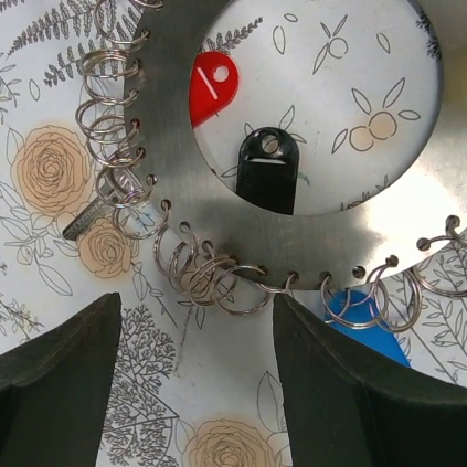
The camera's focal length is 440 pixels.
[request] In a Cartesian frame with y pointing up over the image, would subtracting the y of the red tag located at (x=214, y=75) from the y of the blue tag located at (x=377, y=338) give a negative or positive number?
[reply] Negative
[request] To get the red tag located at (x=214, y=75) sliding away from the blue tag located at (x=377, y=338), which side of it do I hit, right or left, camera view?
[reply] Right
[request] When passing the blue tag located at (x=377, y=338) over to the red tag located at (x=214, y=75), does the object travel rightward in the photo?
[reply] No
